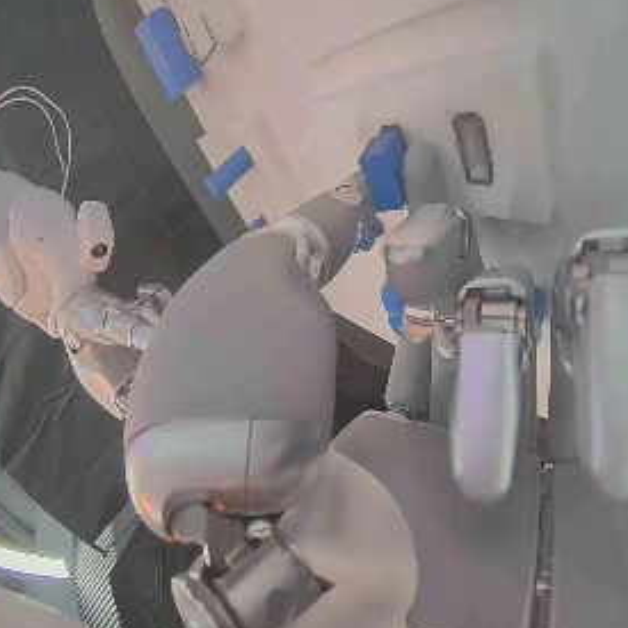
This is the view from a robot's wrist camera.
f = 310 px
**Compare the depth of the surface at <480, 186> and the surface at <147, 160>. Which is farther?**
the surface at <147, 160>

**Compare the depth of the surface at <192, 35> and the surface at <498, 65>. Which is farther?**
the surface at <192, 35>

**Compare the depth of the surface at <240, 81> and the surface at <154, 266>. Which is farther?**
the surface at <154, 266>

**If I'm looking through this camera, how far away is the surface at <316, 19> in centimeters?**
approximately 10.0 cm

